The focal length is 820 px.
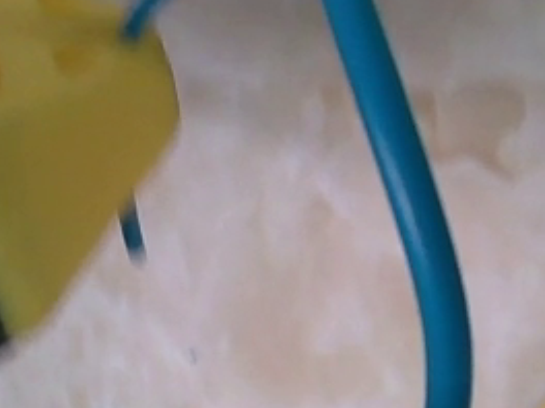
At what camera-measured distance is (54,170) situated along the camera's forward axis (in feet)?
0.333

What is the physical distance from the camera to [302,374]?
25.3cm

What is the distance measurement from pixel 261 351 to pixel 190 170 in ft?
0.249

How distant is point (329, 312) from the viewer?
250 millimetres

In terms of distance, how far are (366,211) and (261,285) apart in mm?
48

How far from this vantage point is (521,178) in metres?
0.211

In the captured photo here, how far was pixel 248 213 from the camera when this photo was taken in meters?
0.281

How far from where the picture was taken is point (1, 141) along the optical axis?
94 millimetres

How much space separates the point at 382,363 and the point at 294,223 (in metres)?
0.057

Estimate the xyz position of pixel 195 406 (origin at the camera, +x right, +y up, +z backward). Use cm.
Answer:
(-2.5, -6.9, -28.4)

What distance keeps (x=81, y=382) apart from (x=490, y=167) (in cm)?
19.0

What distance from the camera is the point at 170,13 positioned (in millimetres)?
331

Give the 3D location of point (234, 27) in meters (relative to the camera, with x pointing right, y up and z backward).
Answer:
(-0.013, 0.064, -0.303)

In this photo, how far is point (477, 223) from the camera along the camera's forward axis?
8.57 inches

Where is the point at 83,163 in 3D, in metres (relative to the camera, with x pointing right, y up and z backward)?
(-0.023, 0.005, -0.106)

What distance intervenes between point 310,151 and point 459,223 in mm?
63

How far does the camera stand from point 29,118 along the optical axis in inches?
3.82

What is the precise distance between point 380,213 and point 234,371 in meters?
0.075
